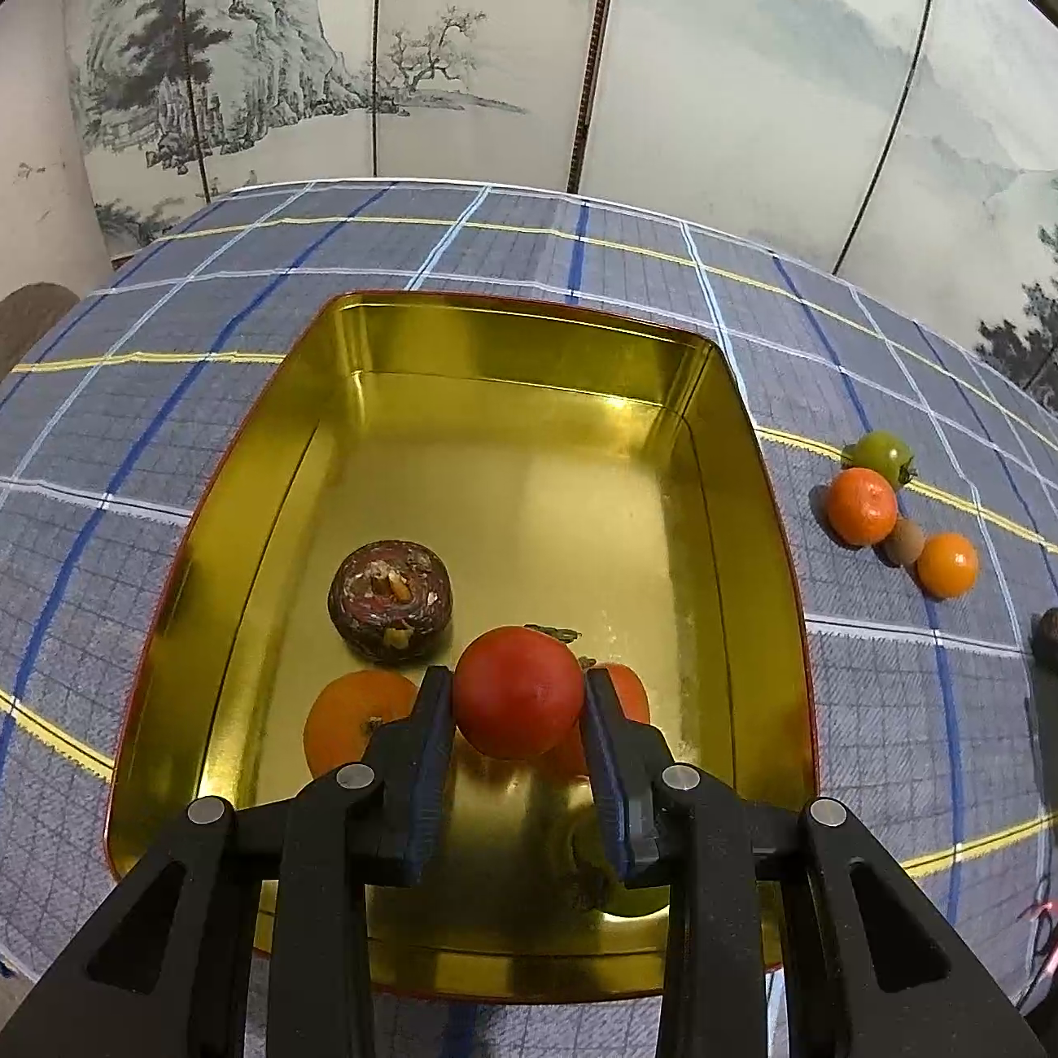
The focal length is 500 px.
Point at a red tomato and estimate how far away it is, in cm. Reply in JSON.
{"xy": [519, 684], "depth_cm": 9.8}
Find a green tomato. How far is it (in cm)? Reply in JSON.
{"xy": [880, 449], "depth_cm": 21.0}
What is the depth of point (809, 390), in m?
0.273
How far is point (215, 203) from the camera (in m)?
0.407
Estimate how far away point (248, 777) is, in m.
0.132
